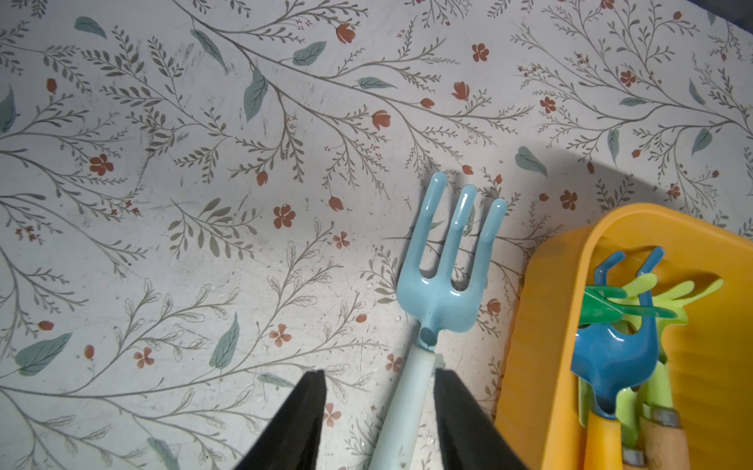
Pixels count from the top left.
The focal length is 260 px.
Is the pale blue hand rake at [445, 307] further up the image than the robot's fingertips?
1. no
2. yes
2
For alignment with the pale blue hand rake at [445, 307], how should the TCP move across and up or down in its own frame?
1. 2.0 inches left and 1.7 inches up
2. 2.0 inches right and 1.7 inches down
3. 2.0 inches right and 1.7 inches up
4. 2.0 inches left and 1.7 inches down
2
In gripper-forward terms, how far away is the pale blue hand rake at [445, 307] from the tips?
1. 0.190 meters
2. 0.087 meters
2
